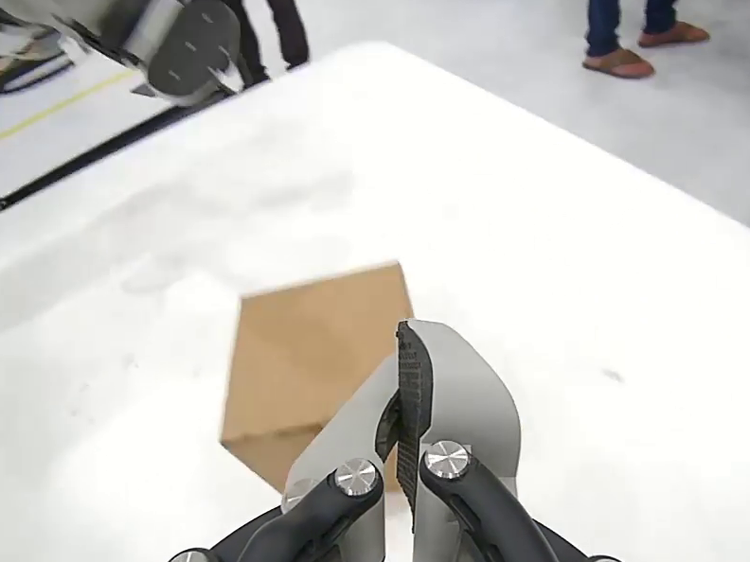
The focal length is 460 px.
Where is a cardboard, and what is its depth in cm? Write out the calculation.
Position in the image: (306, 346)
Edge pixels: (223, 444), (361, 271)
Apparent size = √((361 − 223)² + (444 − 271)²) = 221 px
Real size ≈ 9.4 cm
Depth = focal length × real size ÷ apparent size = 460 × 9.4 ÷ 221 = 19.6 cm
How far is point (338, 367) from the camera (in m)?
0.182
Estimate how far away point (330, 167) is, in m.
0.428
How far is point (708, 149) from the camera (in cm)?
134.2
